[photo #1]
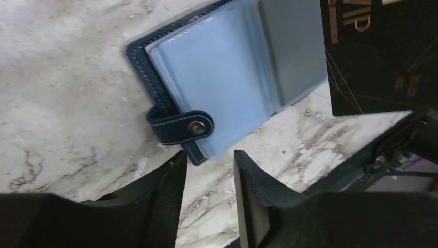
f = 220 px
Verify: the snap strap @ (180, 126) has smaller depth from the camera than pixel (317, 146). Yes.
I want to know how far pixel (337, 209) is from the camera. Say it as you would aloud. Three centimetres.
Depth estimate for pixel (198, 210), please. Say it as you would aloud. Twenty-two centimetres.
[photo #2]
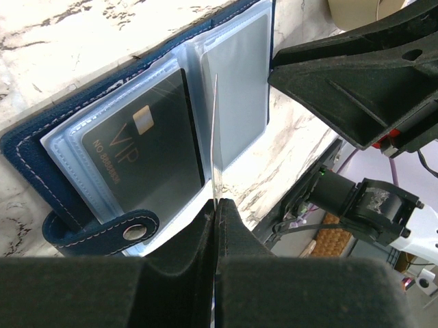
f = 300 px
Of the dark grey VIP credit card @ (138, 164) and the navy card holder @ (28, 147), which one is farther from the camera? The dark grey VIP credit card.
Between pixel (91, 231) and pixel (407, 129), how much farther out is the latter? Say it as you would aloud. Eight centimetres.
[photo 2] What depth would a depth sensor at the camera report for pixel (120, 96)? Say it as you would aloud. Eleven centimetres.
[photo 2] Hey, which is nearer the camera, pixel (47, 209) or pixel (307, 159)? Pixel (47, 209).
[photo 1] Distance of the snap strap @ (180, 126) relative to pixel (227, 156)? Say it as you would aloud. Eight centimetres.
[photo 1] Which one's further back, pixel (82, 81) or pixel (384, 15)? Pixel (82, 81).
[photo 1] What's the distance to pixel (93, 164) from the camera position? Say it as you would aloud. Fifteen centimetres.
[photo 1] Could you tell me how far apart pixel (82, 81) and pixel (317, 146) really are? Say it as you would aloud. Twenty-five centimetres.
